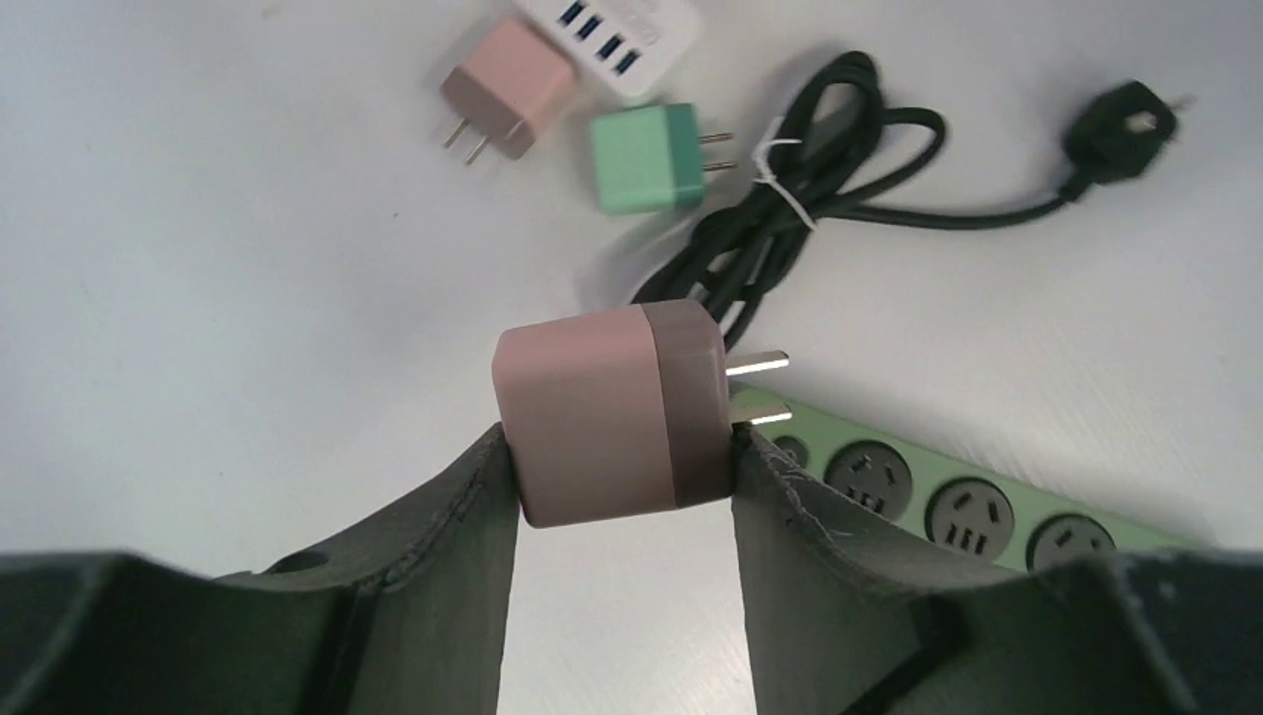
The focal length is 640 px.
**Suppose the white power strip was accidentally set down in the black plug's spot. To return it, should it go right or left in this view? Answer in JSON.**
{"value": "left"}

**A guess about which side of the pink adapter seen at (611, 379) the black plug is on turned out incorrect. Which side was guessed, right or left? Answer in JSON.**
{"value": "left"}

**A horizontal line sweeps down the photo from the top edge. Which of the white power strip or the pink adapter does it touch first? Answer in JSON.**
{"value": "the white power strip"}

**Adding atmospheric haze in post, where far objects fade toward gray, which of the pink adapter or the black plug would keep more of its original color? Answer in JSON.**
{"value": "the pink adapter"}

